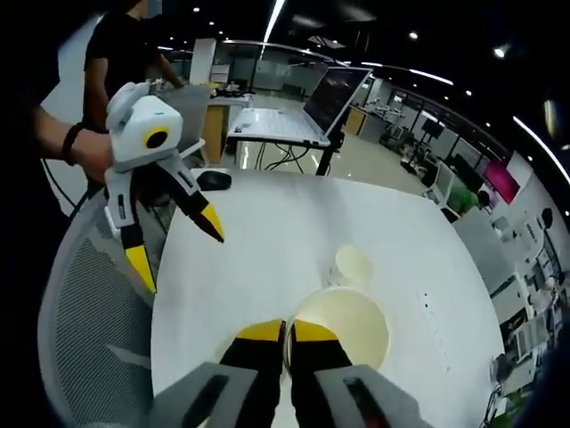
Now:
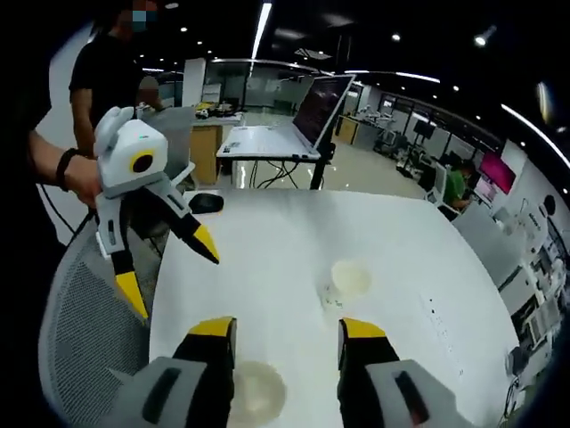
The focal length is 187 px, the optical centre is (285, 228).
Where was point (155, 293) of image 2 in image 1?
[159, 268]
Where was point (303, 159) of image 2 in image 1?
[313, 145]
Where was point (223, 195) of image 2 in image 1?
[231, 174]
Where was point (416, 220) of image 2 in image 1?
[417, 216]
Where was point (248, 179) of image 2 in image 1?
[252, 160]
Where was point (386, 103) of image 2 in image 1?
[396, 98]
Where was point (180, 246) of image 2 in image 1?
[185, 222]
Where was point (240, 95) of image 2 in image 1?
[249, 77]
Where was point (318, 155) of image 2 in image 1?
[328, 143]
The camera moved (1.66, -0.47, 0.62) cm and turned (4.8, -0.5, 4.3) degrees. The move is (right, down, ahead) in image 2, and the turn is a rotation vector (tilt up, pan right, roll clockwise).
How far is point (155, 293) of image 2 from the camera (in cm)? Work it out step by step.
In image 1: (159, 268)
Lens distortion: too large to triangulate
Estimated depth ~ 27.4 cm
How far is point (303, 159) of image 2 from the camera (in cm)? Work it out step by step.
In image 1: (313, 145)
Lens distortion: too large to triangulate
Estimated depth ~ 46.1 cm
